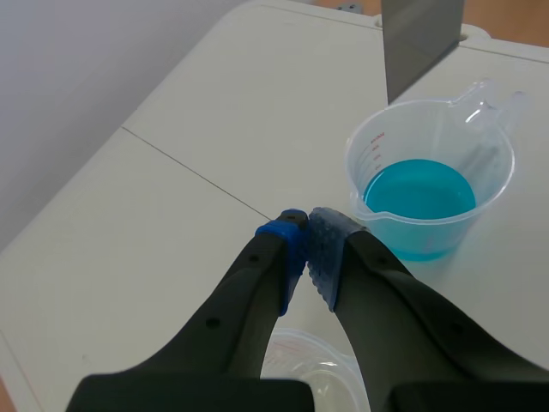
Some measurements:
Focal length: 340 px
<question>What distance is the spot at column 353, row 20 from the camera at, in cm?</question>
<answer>~41.2 cm</answer>
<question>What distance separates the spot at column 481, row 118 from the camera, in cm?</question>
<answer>~21.4 cm</answer>
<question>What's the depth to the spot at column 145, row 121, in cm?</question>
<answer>~44.4 cm</answer>
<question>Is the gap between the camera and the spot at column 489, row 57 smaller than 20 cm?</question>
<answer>No</answer>
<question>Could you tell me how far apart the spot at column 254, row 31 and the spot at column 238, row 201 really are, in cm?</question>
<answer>~27.0 cm</answer>
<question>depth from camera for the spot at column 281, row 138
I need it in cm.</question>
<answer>~35.8 cm</answer>
